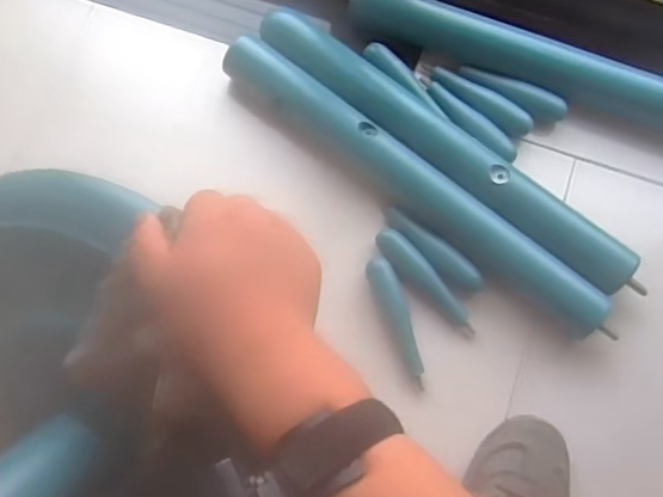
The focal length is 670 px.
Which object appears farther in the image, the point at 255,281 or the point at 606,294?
the point at 606,294

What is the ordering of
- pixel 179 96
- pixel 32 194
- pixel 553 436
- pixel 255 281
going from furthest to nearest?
pixel 179 96 → pixel 553 436 → pixel 32 194 → pixel 255 281

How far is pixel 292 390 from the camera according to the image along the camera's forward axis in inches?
12.55

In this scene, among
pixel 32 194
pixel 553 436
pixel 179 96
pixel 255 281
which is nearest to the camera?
pixel 255 281

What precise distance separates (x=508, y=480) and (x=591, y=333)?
168mm

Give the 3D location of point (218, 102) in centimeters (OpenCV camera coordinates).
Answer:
(-13.3, -17.1, 78.5)

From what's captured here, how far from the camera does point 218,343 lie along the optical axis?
1.089 feet

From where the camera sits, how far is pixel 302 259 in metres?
0.379

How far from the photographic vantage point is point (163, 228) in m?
0.395

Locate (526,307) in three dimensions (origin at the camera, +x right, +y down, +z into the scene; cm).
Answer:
(19.6, 6.0, 68.7)

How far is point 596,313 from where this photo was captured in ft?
2.169

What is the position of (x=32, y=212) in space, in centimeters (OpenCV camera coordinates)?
(-21.0, -2.6, 46.8)

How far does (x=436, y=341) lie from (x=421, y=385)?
0.048m

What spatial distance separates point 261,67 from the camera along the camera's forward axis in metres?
0.706

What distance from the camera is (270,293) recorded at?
34.7 cm

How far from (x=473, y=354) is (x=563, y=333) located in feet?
0.296

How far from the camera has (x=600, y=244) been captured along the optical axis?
27.00 inches

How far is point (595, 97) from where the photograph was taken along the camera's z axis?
32.46 inches

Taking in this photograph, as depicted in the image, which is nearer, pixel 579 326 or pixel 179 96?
pixel 579 326

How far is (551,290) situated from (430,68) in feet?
0.955

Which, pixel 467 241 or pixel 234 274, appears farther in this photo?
pixel 467 241

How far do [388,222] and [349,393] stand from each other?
1.319ft

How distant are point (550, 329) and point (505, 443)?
0.403ft
